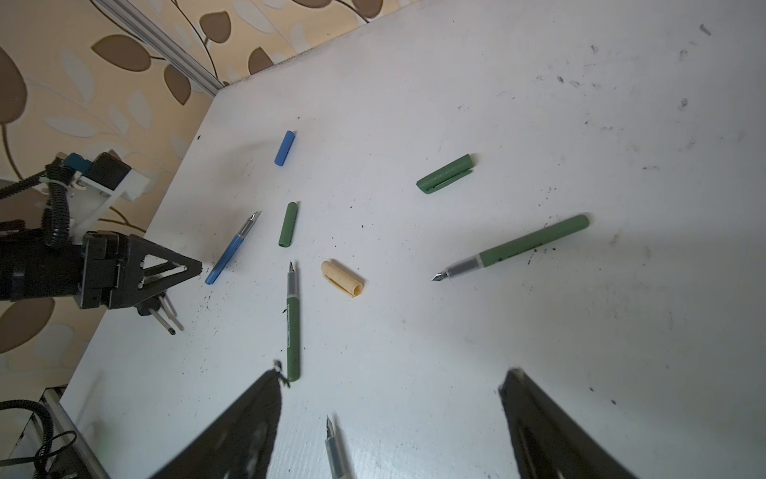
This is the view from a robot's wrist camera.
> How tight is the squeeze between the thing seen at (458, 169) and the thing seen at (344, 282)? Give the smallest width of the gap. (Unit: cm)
11 cm
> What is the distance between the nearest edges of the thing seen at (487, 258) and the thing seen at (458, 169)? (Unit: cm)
8 cm
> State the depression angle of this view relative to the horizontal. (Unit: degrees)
53°
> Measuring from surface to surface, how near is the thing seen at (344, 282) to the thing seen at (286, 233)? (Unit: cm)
8 cm
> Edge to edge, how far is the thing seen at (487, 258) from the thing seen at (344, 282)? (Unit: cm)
8 cm
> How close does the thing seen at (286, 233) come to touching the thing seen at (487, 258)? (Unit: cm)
20 cm
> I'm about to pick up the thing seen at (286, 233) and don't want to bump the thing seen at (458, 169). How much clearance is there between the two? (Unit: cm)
18 cm
